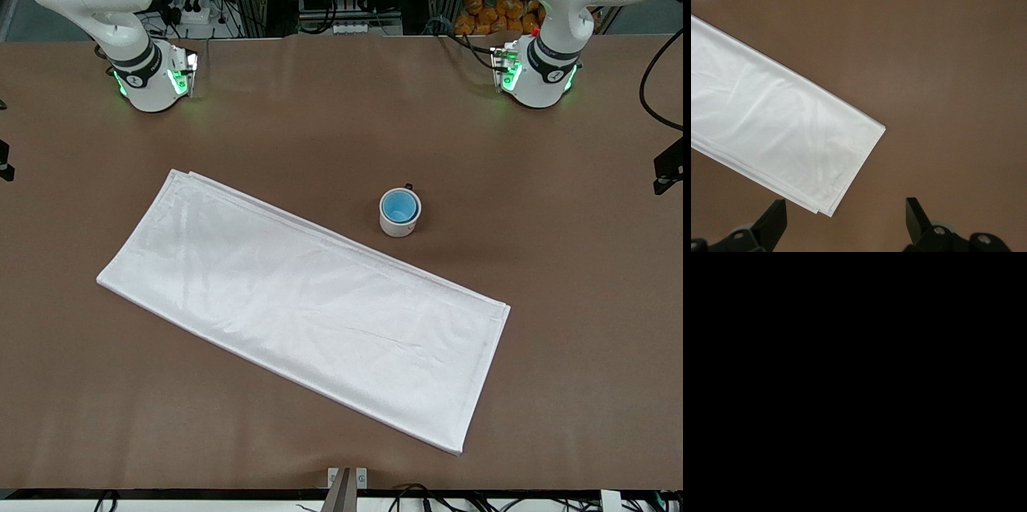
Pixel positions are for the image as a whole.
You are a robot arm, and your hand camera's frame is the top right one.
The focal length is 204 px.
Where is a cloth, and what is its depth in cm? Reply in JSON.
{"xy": [780, 136], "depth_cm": 62.8}
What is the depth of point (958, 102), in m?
0.614
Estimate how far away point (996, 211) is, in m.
0.653
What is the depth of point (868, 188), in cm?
64.8
